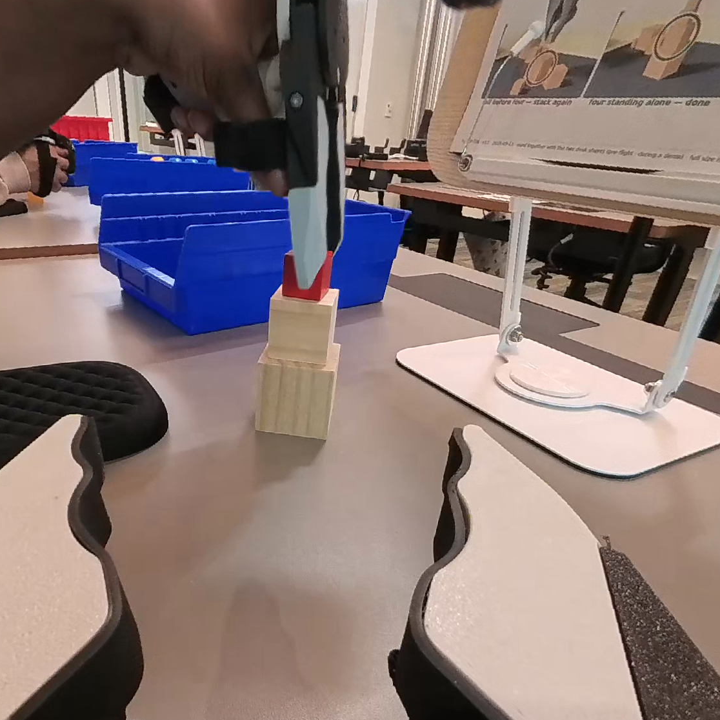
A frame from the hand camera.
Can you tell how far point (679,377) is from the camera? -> 42.8cm.
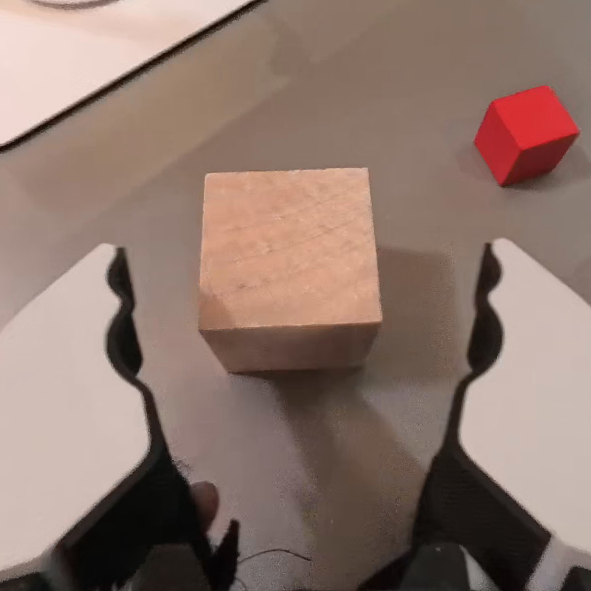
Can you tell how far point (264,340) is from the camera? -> 15.4cm.
